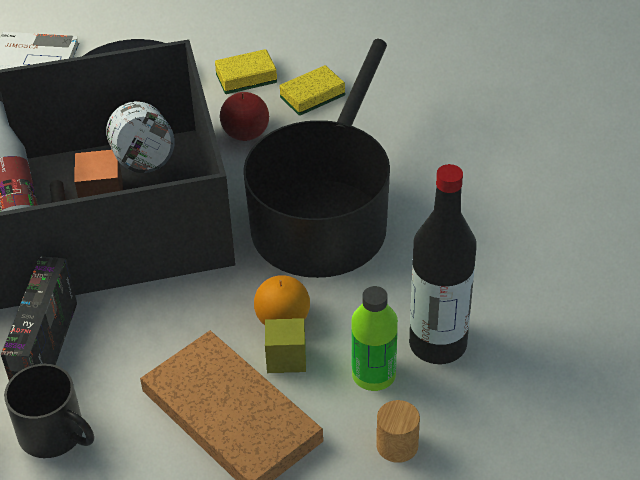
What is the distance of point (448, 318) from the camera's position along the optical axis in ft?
5.20

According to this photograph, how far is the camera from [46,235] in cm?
165.6

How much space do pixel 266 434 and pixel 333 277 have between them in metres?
0.29

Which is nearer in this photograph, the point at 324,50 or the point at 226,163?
the point at 226,163

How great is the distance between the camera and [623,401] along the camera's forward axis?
1602 millimetres

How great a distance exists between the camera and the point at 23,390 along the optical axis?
1573mm

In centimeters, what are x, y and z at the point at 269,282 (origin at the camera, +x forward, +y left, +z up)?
(166.7, 6.6, -5.5)

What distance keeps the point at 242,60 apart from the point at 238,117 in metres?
0.17

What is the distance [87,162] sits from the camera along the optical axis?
72.37 inches

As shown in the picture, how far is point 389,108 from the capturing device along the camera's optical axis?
6.578 feet

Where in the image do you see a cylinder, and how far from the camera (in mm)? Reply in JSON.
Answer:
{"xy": [398, 431], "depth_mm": 1507}

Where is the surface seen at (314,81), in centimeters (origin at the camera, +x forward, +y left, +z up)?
(201.4, 0.9, 24.9)

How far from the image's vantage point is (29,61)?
82.03 inches

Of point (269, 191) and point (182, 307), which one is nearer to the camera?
point (182, 307)

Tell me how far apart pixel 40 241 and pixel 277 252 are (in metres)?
0.32

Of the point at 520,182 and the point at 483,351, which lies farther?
the point at 520,182

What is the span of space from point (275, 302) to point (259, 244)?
0.15 meters

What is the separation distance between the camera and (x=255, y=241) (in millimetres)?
1787
